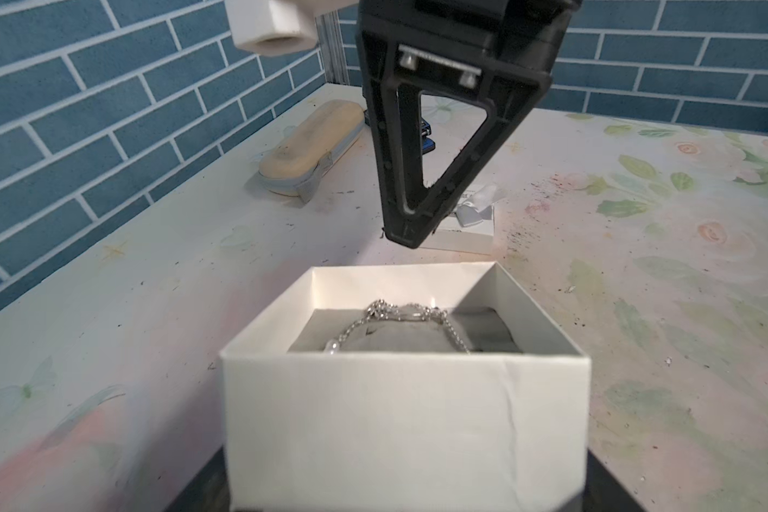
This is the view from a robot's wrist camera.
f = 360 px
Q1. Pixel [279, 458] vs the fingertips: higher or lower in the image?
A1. lower

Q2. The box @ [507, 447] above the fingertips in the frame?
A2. no

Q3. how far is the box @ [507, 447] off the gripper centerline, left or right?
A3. right: 16 millimeters

